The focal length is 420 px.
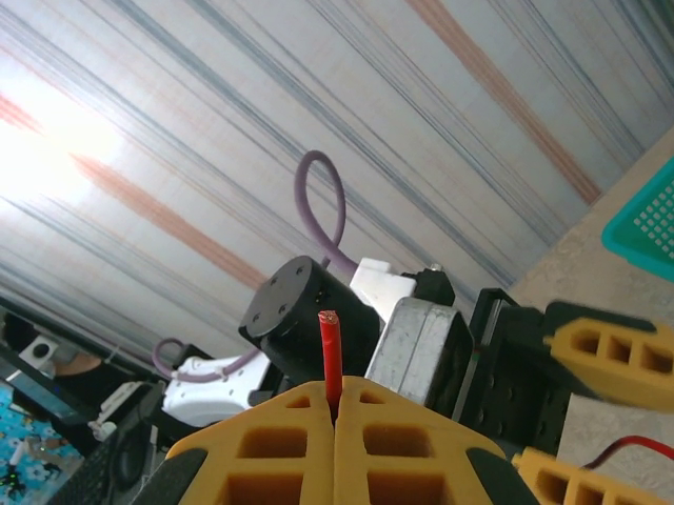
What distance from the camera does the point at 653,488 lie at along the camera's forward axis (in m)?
0.428

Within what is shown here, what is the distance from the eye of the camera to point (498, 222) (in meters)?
0.778

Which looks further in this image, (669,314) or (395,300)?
(669,314)

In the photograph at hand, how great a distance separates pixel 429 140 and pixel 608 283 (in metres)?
0.353

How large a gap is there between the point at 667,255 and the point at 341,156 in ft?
1.572

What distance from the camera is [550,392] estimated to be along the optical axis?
0.668 ft

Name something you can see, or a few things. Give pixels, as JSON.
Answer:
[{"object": "thin red flexible wire", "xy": [330, 354]}]

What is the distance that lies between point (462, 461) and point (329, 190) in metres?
0.665

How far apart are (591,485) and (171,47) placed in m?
0.683

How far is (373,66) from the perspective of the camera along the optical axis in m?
0.653

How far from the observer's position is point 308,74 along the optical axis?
25.32 inches

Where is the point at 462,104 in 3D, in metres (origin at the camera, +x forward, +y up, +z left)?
(0.693, 0.244, -0.215)

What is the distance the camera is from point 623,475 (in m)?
0.454

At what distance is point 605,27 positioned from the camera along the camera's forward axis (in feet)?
2.227

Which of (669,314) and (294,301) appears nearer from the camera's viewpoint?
(294,301)

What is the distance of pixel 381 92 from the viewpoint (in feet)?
2.190

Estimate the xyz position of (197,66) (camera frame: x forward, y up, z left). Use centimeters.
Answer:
(61.9, 27.5, 20.6)

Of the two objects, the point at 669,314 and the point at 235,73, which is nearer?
the point at 669,314
